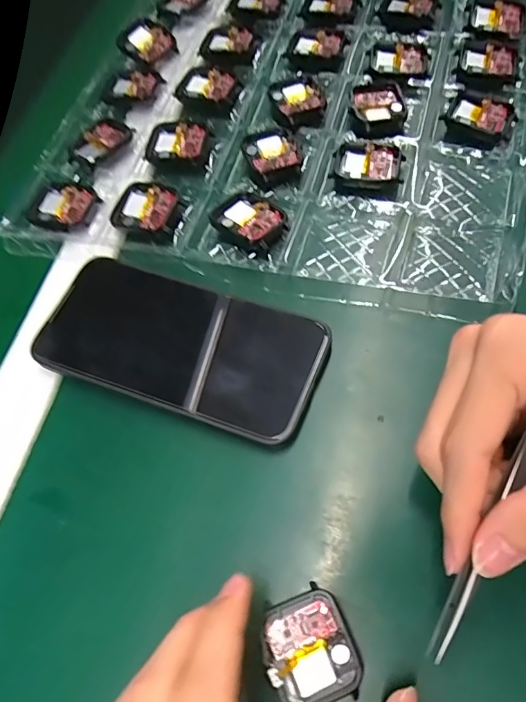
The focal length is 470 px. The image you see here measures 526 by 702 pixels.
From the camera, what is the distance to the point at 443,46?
38.3 centimetres

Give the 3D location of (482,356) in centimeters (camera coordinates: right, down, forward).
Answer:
(8.5, 0.3, 17.5)

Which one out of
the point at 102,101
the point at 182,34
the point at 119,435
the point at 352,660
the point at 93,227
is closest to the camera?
the point at 352,660

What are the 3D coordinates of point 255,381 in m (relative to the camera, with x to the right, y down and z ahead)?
(-0.004, 0.018, 0.258)

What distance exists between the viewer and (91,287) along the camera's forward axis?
305mm

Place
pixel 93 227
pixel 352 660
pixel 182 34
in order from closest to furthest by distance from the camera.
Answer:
pixel 352 660
pixel 93 227
pixel 182 34

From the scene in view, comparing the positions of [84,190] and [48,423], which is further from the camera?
[84,190]

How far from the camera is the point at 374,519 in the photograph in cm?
22.0

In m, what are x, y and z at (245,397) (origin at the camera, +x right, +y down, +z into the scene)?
(-0.009, 0.027, 0.254)

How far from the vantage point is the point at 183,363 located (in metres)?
0.272

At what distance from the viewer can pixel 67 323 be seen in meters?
0.295

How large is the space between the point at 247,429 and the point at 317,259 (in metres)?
0.119

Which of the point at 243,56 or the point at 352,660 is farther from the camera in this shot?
the point at 243,56

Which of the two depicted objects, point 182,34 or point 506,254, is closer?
point 506,254

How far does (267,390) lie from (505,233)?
175mm

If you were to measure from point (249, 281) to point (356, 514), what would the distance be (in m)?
0.154

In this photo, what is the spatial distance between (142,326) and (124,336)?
0.012m

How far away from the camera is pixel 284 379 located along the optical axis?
254 mm

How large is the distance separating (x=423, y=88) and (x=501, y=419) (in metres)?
0.291

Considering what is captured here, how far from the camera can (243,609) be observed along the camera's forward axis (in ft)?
0.551

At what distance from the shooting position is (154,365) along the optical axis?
0.271 m

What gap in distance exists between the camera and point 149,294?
29.5 centimetres

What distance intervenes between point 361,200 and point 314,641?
26.5cm
